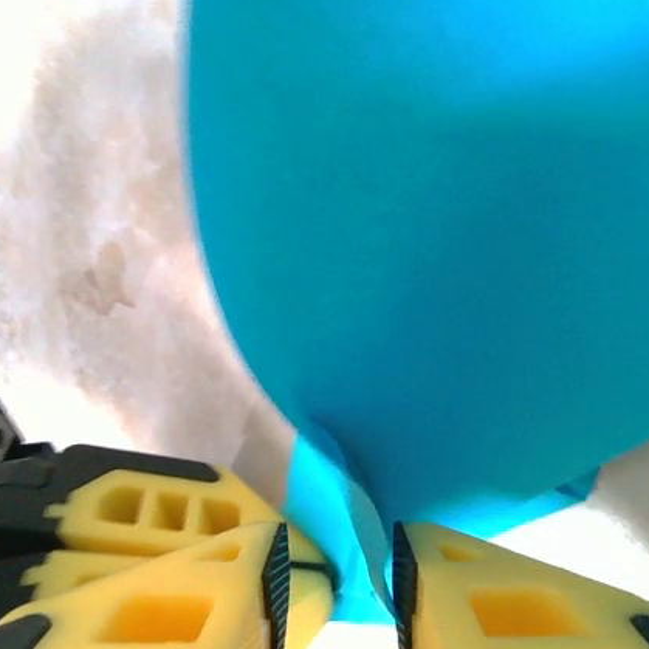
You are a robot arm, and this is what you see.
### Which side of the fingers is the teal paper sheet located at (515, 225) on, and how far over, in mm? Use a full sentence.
The arm's lateral step to align the jaws with the teal paper sheet located at (515, 225) is 28mm to the right.

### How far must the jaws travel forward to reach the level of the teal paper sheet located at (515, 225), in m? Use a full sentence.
Along where the gripper points, the separation between its tips and the teal paper sheet located at (515, 225) is 0.027m.

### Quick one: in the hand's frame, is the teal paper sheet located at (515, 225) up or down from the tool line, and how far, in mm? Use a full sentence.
The up/down move of the end effector in its own frame that lines it up with the teal paper sheet located at (515, 225) is 43mm up.

